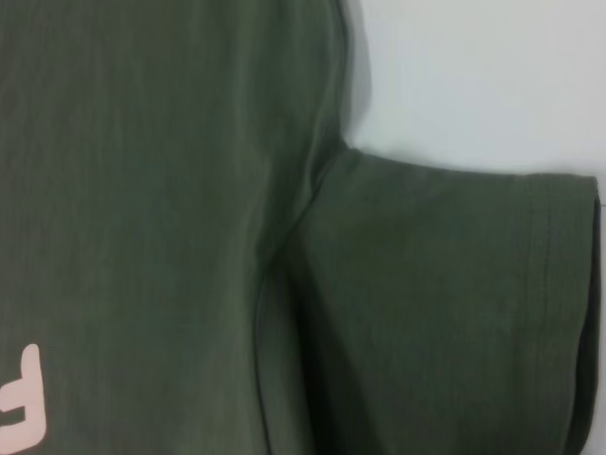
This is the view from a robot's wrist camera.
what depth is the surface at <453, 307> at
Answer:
20.9 centimeters or so.
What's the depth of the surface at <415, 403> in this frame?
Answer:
I'd estimate 20.7 centimeters.
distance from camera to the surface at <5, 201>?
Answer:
About 33.6 centimeters.
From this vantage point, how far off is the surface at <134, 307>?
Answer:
The surface at <134, 307> sits about 27.7 centimeters away.
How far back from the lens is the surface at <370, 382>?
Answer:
That's 21.6 centimeters.
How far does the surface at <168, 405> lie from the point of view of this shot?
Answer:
Somewhere near 25.6 centimeters.
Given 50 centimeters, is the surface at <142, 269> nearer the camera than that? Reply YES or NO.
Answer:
YES
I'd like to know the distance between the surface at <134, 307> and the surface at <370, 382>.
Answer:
Best guess: 11.6 centimeters.
